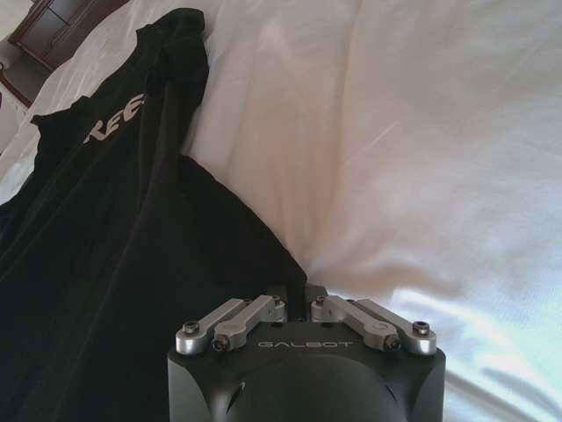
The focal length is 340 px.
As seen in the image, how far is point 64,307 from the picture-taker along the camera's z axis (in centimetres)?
33.0

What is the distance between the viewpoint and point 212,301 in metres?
0.230

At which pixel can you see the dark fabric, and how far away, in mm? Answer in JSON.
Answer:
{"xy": [113, 229], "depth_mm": 356}

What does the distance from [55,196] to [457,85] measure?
48.8 cm

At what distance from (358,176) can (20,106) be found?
321.3 centimetres

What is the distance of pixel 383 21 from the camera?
25.2 cm

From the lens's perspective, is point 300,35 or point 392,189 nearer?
point 392,189

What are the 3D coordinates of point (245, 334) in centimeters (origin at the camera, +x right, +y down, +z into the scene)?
(-1.1, 4.3, 12.3)

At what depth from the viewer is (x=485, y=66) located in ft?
0.617

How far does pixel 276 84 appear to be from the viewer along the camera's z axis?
0.991 ft

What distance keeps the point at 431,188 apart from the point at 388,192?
0.076 ft

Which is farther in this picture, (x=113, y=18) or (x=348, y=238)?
(x=113, y=18)

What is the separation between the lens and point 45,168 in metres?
0.539

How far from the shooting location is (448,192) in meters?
0.177

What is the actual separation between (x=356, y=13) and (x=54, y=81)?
1442 millimetres

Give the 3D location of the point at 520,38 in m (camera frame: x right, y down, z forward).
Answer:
(0.131, -0.094, 0.183)

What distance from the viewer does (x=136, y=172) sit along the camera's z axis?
38.8 centimetres

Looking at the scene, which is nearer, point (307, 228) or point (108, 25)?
point (307, 228)
